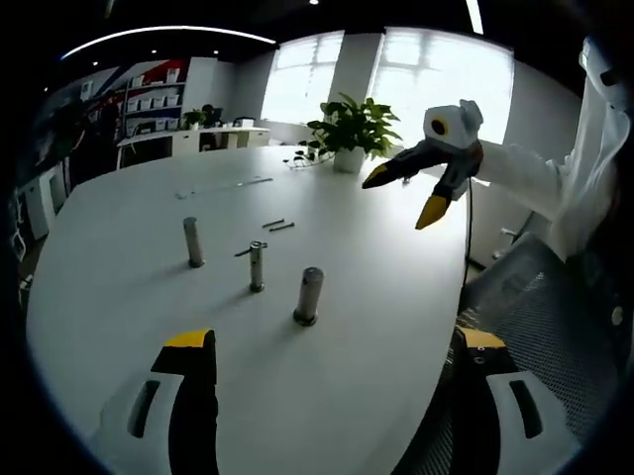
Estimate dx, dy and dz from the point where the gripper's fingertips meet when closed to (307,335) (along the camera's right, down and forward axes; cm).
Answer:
(-2.7, 3.7, 8.4)

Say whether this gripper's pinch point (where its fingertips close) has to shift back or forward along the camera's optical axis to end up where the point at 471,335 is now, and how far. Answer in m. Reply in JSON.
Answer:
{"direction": "back", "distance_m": 0.028}

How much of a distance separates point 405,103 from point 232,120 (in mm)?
4139

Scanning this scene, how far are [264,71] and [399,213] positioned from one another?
459.9cm

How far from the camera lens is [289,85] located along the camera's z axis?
116.77 inches

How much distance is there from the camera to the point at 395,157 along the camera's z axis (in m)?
0.293

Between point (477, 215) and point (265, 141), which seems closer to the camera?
point (477, 215)

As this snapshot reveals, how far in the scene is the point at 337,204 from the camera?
526 millimetres

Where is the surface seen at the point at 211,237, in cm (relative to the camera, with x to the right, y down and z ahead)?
(-19.2, -0.8, 30.2)

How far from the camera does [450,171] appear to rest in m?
0.230

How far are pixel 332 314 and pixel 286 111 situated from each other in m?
3.915

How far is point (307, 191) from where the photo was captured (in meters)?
0.564

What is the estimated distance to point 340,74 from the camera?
2.281m

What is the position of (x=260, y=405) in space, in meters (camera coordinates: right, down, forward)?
(-0.057, 0.133, 0.126)

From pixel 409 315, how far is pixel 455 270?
195mm

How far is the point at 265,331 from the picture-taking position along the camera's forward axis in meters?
0.193

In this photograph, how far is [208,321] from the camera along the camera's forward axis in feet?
0.595

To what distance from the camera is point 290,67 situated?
2819mm

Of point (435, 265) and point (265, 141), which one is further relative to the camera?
point (265, 141)

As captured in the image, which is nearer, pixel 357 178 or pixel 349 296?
pixel 349 296

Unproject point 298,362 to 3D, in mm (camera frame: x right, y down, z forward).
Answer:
(-29, 112, 172)

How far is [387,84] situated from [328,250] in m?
2.758

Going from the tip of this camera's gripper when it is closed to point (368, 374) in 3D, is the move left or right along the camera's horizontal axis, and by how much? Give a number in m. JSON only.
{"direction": "right", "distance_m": 0.033}

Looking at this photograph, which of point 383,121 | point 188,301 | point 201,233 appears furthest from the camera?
point 383,121

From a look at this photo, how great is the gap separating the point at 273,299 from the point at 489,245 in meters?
2.536

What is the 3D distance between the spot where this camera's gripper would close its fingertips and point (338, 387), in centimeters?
8.3

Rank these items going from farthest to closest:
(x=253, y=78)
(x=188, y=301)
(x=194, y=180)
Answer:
1. (x=253, y=78)
2. (x=194, y=180)
3. (x=188, y=301)
